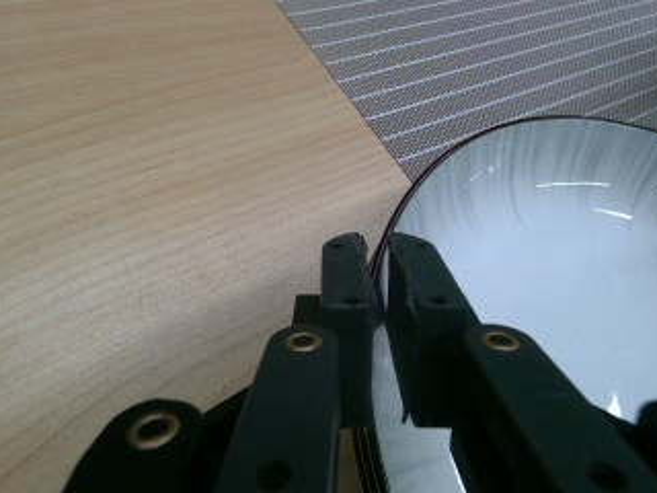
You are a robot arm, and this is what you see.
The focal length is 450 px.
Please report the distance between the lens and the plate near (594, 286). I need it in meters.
Roughly 0.162 m.
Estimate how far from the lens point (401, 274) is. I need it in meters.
Estimated at 0.092 m.
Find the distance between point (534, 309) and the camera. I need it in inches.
6.1 in.
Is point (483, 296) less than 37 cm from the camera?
yes
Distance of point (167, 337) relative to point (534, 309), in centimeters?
My estimate is 12.4 cm.
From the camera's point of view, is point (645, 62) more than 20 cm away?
yes
